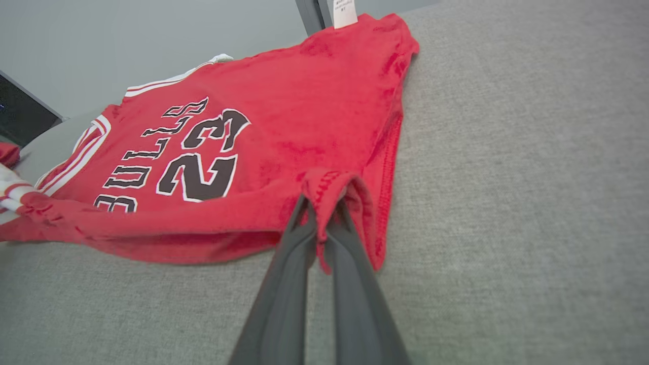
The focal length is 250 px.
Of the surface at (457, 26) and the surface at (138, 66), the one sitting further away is the surface at (138, 66).
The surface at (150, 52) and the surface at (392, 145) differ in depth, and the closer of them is the surface at (392, 145).
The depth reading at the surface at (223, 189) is 172 mm.
